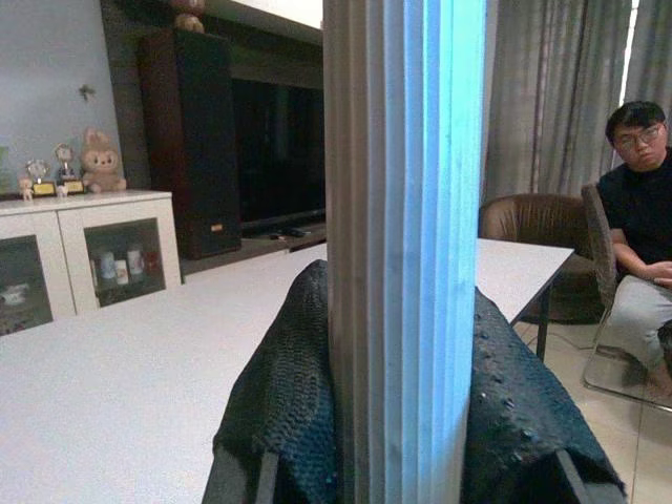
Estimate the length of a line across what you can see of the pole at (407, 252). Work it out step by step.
Physical span ≈ 2.2 cm
Endpoints: (328, 252), (475, 252)
Span in the image = 475 − 328 = 147 px
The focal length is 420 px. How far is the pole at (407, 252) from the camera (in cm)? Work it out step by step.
Distance = focal length × physical span / span in the image = 420 × 2.2 / 147 = 6.3 cm
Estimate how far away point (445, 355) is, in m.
0.060
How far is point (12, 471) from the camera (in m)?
0.423
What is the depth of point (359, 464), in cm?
6.2
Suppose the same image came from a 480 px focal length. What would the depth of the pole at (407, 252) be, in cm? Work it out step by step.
Distance = focal length × physical span / span in the image = 480 × 2.2 / 147 = 7.2 cm
